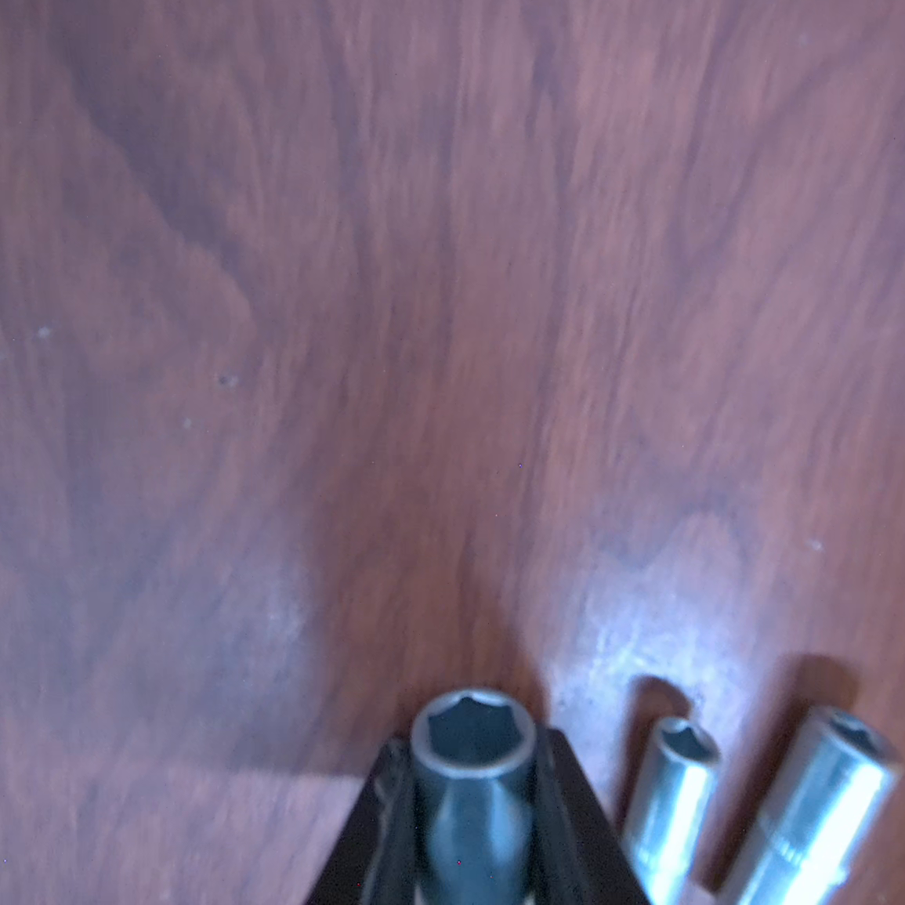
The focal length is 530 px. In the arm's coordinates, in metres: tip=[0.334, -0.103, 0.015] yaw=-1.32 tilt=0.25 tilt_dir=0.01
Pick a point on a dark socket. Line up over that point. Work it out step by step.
Dark socket: pixel (474, 819)
Spot straight below the gripper: (481, 739)
Offset right in the image: about -0.002 m
Offset up in the image: about 0.003 m
Image right, in the arm's axes = (cos(yaw), sin(yaw)) = (cos(-1.32), sin(-1.32)) = (0.248, -0.969)
Image up, in the arm's axes = (-sin(yaw), cos(yaw)) = (0.969, 0.248)
Move = offset right * image right + offset up * image up = -0.002 * (0.248, -0.969) + 0.003 * (0.969, 0.248) = (0.002, 0.003) m
New position = tip + move = (0.334, -0.103) + (0.002, 0.003) = (0.336, -0.100) m
Distance to move = sqrt(0.002^2 + 0.003^2) = 0.004 m
Lined up before moving (within 0.02 m)? 0.004 < 0.02, so yes
